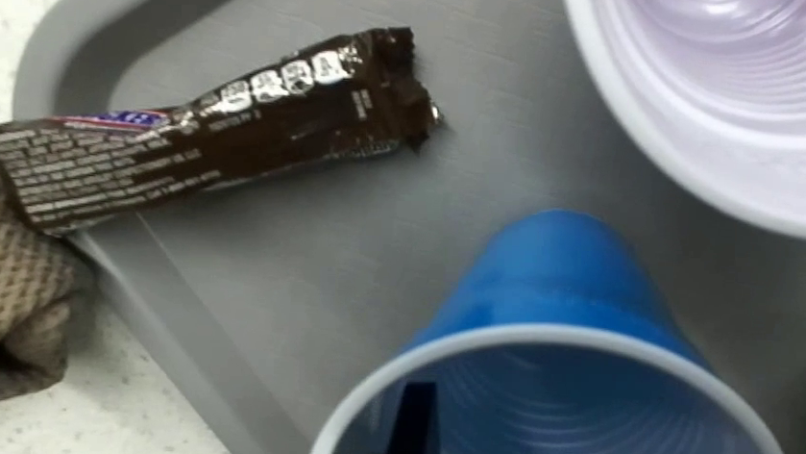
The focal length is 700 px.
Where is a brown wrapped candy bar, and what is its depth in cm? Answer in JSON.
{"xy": [230, 123], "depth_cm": 18.9}
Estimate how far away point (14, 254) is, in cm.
20.0
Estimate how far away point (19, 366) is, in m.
0.222
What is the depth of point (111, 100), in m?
0.217
